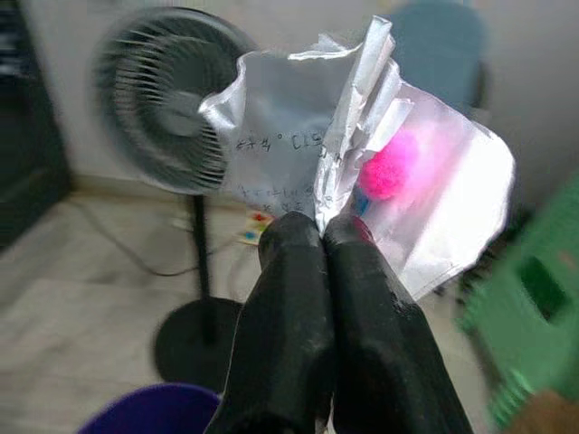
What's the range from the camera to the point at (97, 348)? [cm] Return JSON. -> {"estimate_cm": 91.1}
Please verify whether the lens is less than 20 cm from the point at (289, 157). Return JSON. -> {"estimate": true}
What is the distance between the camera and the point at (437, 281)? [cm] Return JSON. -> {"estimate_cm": 11.4}
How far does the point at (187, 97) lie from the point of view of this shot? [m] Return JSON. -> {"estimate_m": 0.504}
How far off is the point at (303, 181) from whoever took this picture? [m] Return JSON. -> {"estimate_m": 0.119}
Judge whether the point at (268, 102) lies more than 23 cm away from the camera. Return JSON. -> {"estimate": false}
